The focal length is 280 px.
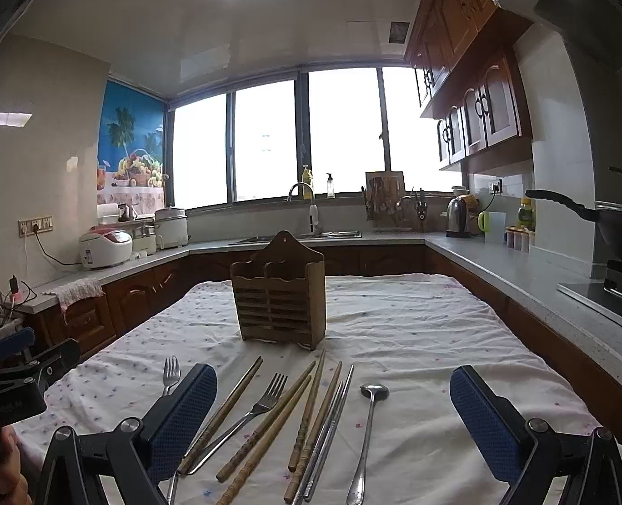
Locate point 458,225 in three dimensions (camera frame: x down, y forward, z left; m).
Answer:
(-0.167, 1.399, -0.814)

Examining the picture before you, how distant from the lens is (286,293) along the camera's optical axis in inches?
16.96

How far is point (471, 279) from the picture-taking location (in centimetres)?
75.3

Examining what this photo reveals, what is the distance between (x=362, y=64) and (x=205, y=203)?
1.83 metres

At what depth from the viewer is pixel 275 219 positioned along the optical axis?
217.0cm

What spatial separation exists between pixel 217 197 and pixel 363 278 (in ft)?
6.42

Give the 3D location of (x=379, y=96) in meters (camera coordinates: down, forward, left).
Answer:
(-1.312, 2.020, -0.534)

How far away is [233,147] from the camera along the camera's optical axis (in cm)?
229.4

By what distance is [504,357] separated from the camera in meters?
0.31

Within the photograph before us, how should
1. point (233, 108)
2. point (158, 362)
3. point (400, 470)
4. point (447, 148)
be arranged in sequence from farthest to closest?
point (233, 108)
point (447, 148)
point (158, 362)
point (400, 470)

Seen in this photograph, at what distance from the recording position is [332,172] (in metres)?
2.18

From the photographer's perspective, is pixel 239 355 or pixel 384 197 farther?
pixel 384 197

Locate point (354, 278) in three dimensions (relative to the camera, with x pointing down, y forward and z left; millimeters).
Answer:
(73, 787, -123)

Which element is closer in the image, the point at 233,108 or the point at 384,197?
the point at 384,197

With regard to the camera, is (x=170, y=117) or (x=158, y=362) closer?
(x=158, y=362)

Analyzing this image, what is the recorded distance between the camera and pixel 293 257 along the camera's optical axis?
0.48 m

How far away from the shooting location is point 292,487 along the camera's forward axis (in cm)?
16.8

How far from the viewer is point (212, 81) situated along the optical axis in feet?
7.02

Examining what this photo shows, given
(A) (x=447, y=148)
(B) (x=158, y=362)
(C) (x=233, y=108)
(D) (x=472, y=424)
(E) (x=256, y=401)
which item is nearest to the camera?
(D) (x=472, y=424)

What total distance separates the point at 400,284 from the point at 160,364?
60.6cm

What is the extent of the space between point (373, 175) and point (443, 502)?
185.1 cm

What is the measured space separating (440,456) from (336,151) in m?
2.22

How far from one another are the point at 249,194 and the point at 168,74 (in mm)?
1362
